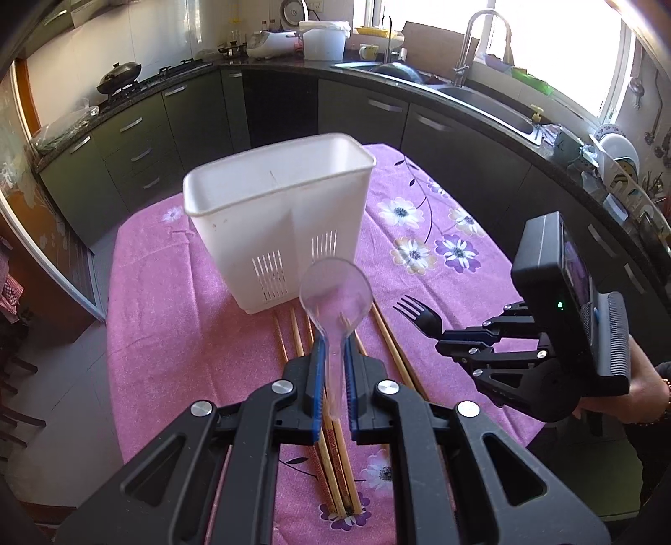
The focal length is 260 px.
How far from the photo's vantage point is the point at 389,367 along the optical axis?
25.1 cm

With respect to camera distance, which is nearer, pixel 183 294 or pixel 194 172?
pixel 194 172

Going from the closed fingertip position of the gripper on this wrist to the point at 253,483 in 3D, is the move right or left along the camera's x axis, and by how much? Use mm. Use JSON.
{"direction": "left", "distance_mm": 17}

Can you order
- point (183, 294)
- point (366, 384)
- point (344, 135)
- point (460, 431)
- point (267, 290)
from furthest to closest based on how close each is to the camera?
1. point (183, 294)
2. point (267, 290)
3. point (344, 135)
4. point (366, 384)
5. point (460, 431)

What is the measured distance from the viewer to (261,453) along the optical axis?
48 mm

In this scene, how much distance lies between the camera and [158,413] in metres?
0.202

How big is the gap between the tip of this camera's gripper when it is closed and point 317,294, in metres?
0.031

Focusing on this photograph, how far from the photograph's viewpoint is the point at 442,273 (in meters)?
0.321

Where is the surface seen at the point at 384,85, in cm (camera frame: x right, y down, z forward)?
(16.2, -59.6, 64.2)

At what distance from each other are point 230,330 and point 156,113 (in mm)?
1550

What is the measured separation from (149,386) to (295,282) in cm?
21.1

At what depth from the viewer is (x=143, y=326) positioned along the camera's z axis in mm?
258

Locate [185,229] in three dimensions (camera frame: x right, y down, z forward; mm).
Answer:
(-230, -70, 351)

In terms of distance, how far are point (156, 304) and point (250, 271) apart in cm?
17.6

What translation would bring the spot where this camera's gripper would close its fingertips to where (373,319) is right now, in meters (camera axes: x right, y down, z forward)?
(0.045, 0.015, 0.152)

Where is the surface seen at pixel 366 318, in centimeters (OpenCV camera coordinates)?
(3.7, 4.9, 28.3)

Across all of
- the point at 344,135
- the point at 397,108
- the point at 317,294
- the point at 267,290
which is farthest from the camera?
the point at 397,108

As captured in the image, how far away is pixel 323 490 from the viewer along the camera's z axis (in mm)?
177

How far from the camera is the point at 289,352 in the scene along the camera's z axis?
257 mm

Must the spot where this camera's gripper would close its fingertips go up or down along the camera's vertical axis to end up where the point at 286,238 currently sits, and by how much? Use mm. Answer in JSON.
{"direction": "up", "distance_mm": 64}

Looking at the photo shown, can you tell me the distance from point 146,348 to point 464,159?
84.4 cm

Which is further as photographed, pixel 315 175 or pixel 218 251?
pixel 315 175

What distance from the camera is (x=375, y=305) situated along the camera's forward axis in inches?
11.51

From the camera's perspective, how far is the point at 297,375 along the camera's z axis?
0.088 metres

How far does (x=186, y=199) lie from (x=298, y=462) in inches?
9.46

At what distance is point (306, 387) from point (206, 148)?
1.872 meters

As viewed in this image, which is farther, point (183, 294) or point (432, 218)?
point (432, 218)
